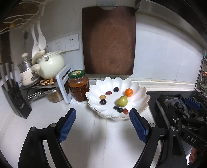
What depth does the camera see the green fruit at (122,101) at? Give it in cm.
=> Approximately 32.5 cm
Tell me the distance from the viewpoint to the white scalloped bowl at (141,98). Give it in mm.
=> Approximately 354 mm
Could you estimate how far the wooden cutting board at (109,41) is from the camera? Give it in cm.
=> Approximately 34.0 cm
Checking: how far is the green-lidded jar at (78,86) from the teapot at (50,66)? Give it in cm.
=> Approximately 17.2 cm
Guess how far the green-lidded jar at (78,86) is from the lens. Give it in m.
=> Approximately 0.339 m
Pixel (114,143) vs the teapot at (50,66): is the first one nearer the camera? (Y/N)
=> Y
